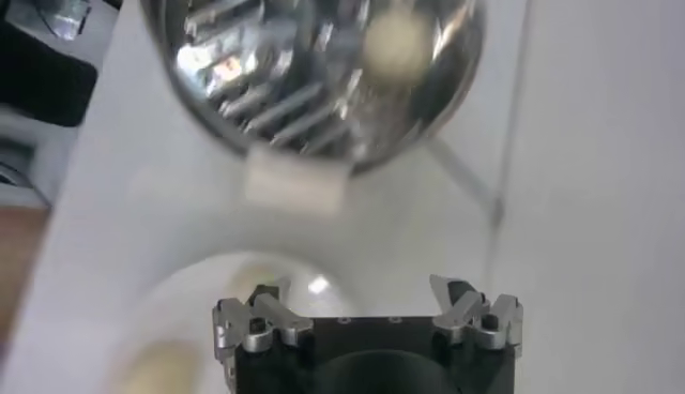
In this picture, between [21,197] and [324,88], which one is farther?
[21,197]

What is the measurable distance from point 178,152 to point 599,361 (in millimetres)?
570

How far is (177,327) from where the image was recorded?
0.438 m

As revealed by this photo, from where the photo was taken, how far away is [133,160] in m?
0.451

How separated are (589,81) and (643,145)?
0.359ft

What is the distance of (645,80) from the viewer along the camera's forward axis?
1.490 feet

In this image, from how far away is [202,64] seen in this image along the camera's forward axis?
0.342m

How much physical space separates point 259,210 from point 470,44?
1.064ft

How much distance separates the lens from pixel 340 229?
514mm

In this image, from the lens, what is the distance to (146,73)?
18.34 inches

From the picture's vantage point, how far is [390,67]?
37.0 cm

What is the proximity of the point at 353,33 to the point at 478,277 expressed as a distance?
0.409 m

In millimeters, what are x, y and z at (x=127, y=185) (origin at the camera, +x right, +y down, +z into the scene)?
(-277, -23, 446)

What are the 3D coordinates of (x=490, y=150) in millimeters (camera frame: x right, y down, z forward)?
(246, -90, 596)

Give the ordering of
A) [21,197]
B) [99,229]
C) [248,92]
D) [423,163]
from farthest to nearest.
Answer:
[21,197], [423,163], [99,229], [248,92]

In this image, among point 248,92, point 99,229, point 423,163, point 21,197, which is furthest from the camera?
point 21,197

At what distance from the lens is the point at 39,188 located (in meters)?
0.839

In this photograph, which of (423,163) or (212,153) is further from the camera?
(423,163)

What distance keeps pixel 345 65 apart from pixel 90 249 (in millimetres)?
377

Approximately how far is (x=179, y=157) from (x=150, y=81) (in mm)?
109

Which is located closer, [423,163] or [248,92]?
[248,92]

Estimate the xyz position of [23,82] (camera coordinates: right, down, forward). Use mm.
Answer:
(-701, -262, 760)

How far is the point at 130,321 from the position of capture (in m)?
0.427
